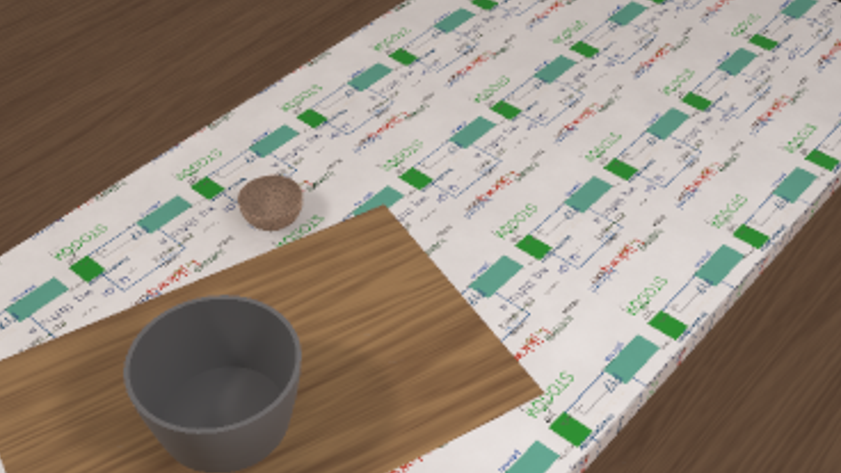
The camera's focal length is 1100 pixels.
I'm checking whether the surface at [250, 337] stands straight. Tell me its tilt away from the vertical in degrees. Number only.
12

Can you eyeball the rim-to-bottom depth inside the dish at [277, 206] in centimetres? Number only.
2.6

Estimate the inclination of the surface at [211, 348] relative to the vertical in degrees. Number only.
13

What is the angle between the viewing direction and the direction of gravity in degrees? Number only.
45

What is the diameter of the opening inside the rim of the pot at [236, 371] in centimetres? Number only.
13.8

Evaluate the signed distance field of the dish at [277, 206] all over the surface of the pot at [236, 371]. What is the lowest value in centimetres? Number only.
15.8

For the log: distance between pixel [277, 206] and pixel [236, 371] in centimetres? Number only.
22.3

